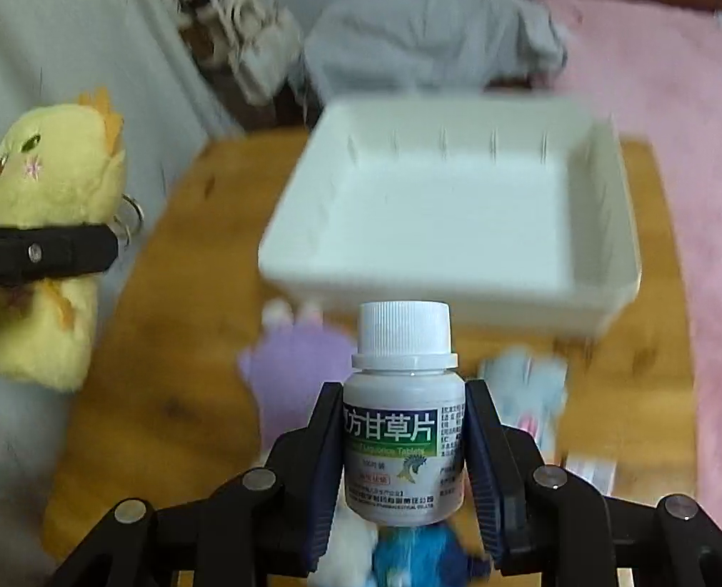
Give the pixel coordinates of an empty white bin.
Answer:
[455,204]

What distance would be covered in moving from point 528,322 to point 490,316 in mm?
34

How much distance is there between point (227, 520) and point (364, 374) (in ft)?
0.165

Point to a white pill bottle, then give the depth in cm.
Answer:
(405, 412), 9.6 cm

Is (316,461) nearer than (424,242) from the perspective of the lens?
Yes

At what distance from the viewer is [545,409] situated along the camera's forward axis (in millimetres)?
327

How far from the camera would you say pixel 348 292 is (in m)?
0.419

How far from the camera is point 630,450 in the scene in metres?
0.279

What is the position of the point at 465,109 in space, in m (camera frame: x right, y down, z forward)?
(0.120, -0.218, 0.474)

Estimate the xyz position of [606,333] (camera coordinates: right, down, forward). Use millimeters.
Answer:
(215, 38, 342)

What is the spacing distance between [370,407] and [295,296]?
0.373 m

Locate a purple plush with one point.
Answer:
(291, 369)

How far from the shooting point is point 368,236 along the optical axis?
1.642ft

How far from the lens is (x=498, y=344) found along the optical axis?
1.235ft

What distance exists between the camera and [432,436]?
3.78 inches

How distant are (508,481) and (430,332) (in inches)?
1.61

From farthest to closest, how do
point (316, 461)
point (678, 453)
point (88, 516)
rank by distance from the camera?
point (88, 516) > point (678, 453) > point (316, 461)

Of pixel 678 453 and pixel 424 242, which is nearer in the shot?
pixel 678 453

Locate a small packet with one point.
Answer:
(591, 469)

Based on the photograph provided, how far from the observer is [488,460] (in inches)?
3.22

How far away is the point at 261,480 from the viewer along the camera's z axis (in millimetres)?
77

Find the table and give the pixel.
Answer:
(170,347)
